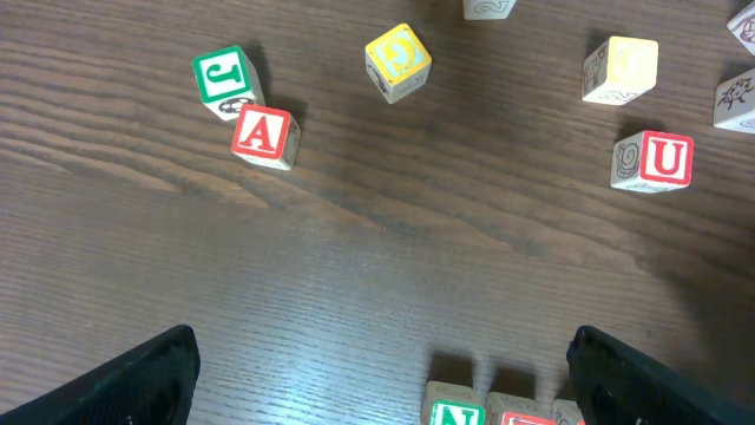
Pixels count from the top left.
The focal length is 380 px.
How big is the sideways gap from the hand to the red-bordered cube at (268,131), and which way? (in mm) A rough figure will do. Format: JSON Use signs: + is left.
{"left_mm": 65}
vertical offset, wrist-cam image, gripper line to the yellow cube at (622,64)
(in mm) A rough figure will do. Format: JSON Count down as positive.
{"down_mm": -52}
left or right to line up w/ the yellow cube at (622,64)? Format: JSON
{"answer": "right"}
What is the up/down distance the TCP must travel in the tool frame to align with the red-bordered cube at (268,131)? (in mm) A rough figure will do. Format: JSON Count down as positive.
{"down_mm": -17}
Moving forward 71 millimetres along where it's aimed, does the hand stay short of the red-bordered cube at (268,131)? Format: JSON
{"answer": true}
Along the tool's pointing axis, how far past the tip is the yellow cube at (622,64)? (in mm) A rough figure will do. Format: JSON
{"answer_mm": 172}
